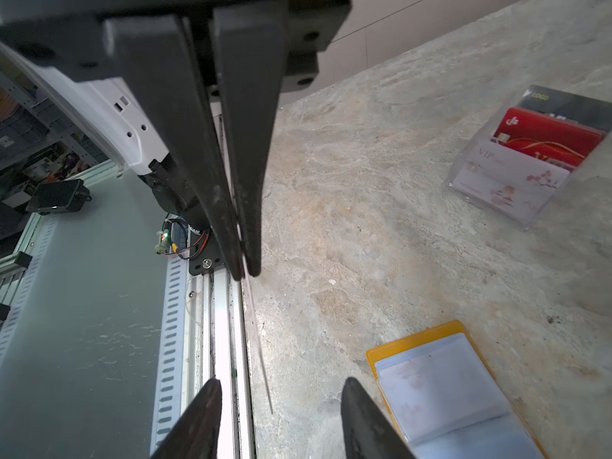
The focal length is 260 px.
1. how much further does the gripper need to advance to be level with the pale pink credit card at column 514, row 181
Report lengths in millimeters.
About 235mm
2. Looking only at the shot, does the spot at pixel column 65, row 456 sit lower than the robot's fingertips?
Yes
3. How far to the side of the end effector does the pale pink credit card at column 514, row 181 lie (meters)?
0.279m right
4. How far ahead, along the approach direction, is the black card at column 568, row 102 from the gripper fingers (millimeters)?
About 258mm
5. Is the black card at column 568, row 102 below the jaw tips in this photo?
No
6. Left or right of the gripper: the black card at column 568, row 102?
Right
